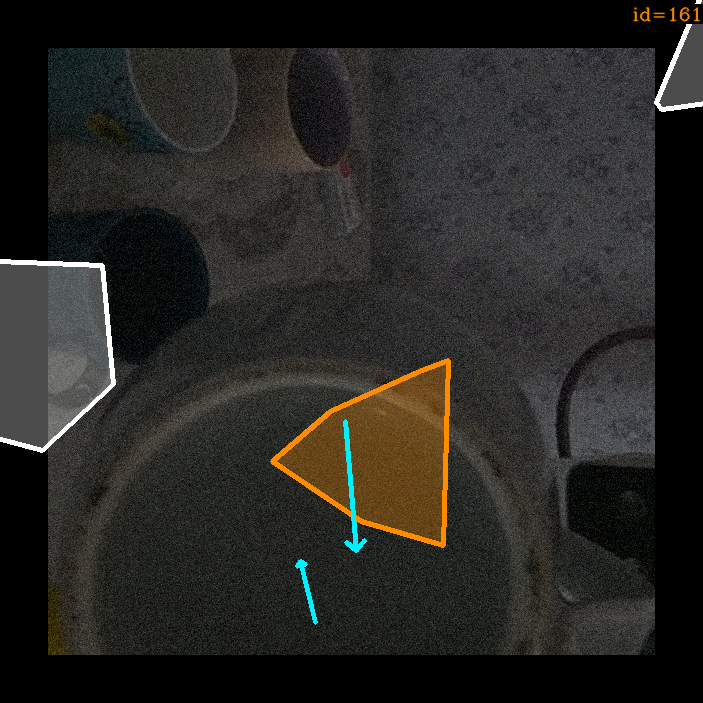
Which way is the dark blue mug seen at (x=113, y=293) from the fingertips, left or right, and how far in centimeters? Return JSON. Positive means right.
{"right_cm": -20.2}
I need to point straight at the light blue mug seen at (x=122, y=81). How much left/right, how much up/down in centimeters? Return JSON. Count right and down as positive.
{"right_cm": -15.2, "down_cm": -5.9}
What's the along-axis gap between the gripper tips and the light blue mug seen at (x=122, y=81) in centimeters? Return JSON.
{"value_cm": 28.8}
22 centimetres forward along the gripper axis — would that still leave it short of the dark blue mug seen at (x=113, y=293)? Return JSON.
{"value": true}
